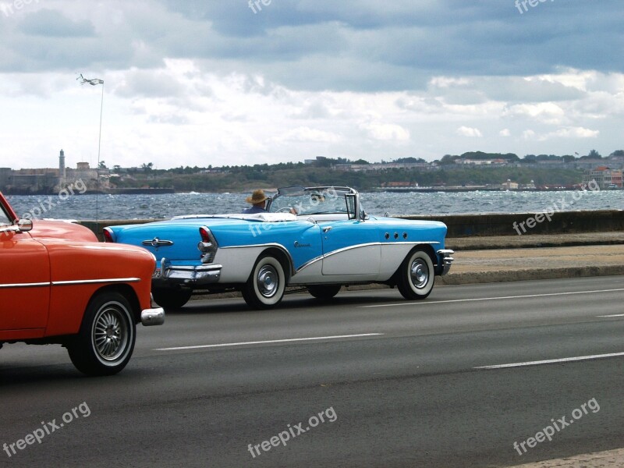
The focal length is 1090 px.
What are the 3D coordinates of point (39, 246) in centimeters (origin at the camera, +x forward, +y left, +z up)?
(833, 209, -9)

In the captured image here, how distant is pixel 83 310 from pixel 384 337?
4.02 meters

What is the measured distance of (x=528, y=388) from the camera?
855 centimetres

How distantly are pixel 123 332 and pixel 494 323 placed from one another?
5.44 m

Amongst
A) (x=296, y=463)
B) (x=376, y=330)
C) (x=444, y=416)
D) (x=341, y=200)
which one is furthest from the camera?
(x=341, y=200)

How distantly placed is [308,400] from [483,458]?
193 cm

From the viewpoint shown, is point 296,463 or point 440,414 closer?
point 296,463

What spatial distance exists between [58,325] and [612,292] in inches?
456

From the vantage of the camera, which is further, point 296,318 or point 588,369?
point 296,318

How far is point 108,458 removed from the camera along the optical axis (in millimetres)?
6230

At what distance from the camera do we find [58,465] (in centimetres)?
607

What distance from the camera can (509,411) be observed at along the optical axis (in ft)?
25.1

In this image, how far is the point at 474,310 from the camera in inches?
580

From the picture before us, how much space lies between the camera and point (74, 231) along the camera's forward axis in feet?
32.3

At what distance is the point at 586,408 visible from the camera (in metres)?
7.78

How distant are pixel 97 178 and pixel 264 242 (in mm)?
3957

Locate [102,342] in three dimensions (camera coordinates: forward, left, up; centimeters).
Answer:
(896, 173, -90)

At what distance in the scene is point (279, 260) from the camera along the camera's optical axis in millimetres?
14477

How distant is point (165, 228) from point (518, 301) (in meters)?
5.47

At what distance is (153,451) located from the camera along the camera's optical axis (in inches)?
252

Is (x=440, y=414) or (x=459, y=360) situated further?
(x=459, y=360)

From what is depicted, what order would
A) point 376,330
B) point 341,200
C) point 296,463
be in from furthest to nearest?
1. point 341,200
2. point 376,330
3. point 296,463

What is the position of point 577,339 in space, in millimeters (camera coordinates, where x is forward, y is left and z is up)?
(11484, -2810, -1118)
